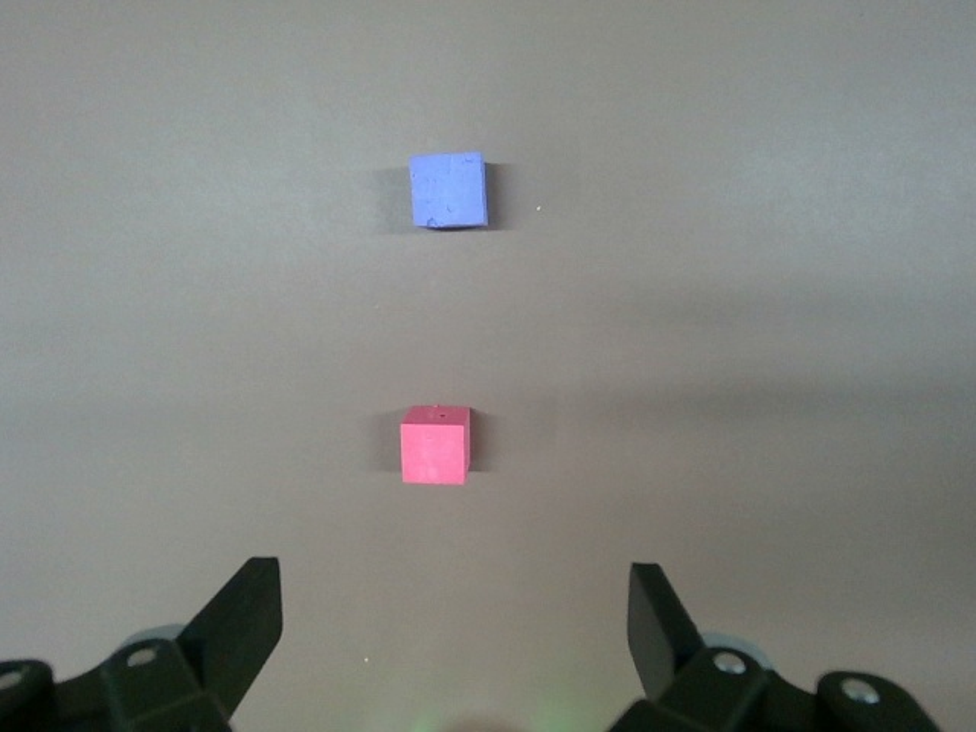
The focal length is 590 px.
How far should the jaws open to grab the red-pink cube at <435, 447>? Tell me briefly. About 0.066 m, judging by the image.
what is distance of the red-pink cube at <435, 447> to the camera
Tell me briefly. Depth: 0.551 m.
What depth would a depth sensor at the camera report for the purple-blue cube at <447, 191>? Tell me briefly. The camera is 0.498 m from the purple-blue cube at <447, 191>.
